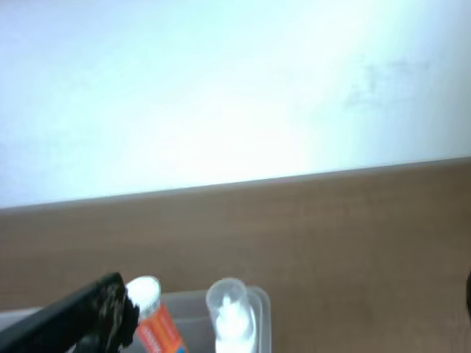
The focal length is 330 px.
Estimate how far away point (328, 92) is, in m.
0.55
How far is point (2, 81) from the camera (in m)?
0.54
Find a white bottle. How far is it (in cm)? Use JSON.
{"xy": [227, 297], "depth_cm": 24.1}
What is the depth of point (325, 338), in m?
0.35
